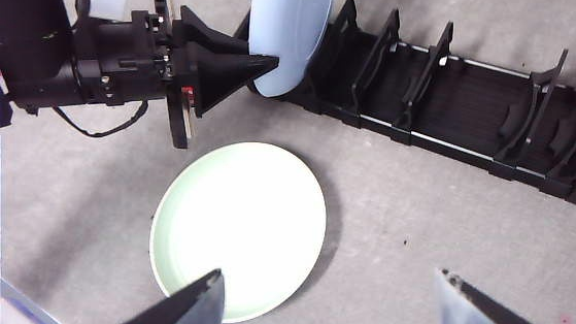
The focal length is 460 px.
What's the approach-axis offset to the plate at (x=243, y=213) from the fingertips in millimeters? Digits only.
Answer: 368
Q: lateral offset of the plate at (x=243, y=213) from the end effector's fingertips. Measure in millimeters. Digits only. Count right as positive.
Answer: -106
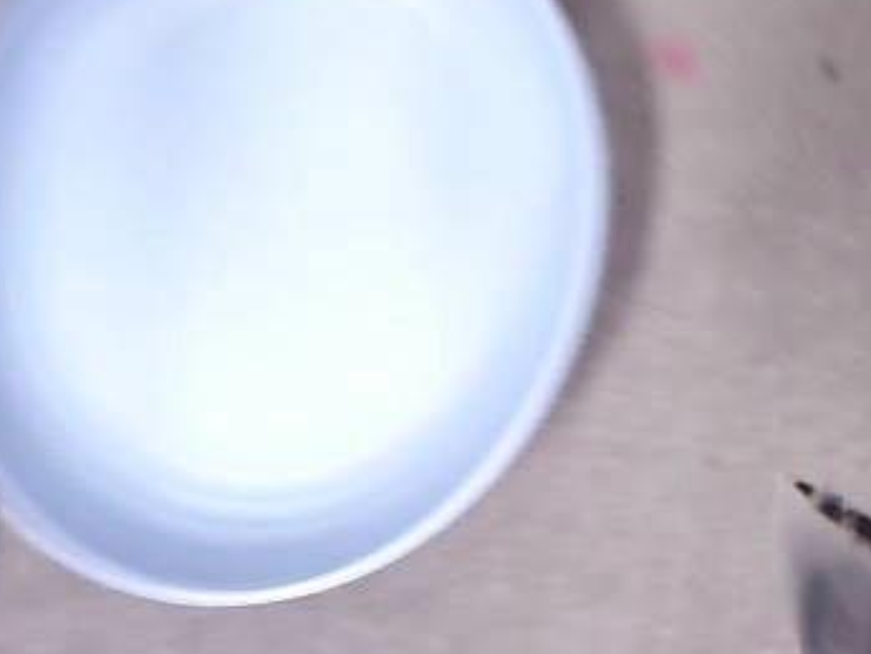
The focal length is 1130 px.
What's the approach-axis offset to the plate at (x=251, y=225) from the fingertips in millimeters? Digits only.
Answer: 194
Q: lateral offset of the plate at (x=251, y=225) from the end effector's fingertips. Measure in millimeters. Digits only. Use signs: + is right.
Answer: -45
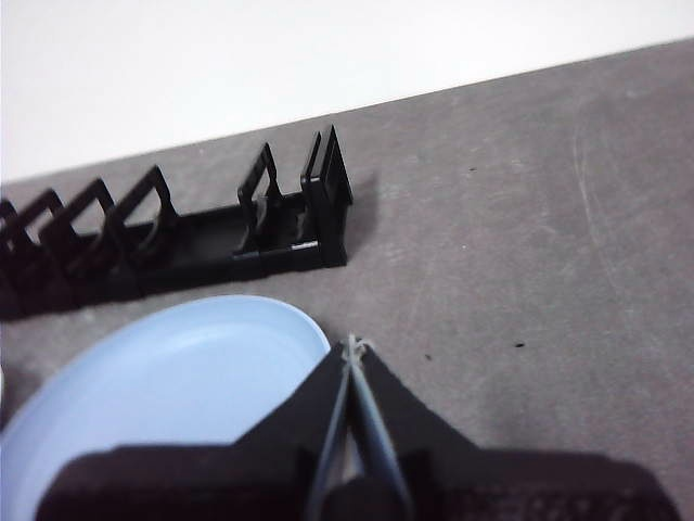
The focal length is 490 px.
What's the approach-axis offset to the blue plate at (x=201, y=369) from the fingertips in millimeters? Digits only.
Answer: 167
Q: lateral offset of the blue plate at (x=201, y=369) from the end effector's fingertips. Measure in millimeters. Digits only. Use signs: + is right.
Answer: -104
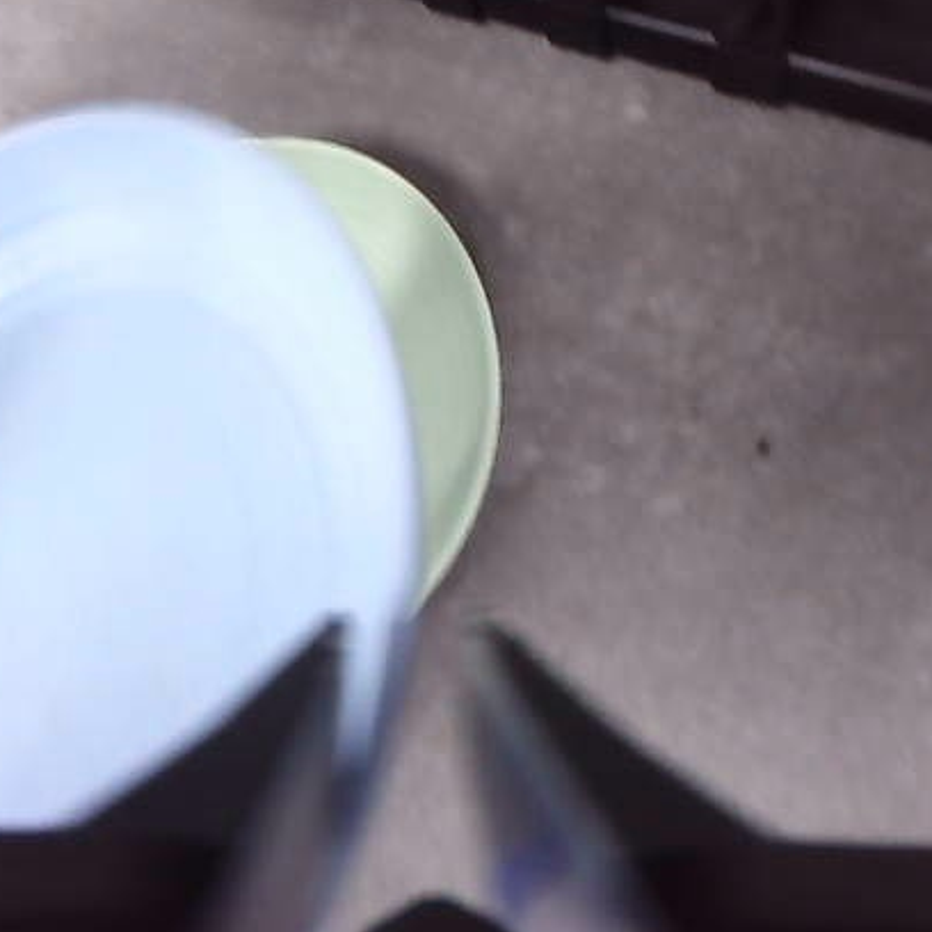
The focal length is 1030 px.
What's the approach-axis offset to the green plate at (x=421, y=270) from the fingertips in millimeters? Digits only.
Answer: 247
